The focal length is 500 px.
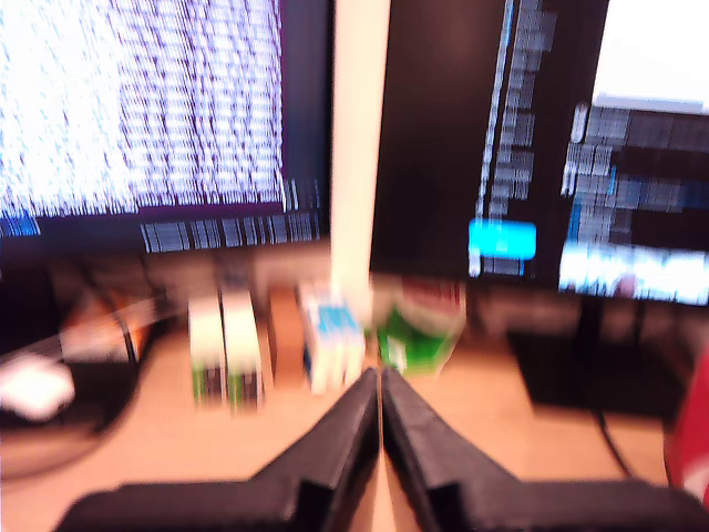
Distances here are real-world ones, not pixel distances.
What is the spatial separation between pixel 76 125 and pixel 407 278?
0.328 metres

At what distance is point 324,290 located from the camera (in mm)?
648

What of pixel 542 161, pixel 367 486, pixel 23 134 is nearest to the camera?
pixel 367 486

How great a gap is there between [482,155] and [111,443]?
426mm

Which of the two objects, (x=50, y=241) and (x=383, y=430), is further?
(x=50, y=241)

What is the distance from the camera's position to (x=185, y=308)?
1.983 feet

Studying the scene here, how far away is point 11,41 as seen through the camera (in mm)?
383

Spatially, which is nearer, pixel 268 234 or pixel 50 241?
pixel 50 241

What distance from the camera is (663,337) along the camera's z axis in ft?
2.196

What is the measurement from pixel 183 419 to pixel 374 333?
259 mm

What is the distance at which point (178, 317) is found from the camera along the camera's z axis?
0.665 metres

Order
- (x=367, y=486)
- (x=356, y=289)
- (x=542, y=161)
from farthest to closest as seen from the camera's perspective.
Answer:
(x=356, y=289) > (x=542, y=161) > (x=367, y=486)

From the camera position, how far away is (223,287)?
2.084 feet

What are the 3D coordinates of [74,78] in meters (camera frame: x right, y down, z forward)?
(-0.238, -0.162, 0.410)

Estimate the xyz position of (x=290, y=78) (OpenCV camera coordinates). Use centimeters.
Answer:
(-7.4, -19.3, 48.8)

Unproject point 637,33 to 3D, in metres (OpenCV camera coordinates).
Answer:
(0.238, -0.214, 0.443)

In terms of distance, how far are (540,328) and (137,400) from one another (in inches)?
19.92

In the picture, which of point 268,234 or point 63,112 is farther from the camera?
point 268,234

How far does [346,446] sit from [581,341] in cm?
62.5

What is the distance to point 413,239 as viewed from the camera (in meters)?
0.508

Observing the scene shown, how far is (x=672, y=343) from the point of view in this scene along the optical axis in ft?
2.185

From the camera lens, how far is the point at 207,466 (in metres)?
0.423

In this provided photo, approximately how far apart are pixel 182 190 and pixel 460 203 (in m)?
0.269
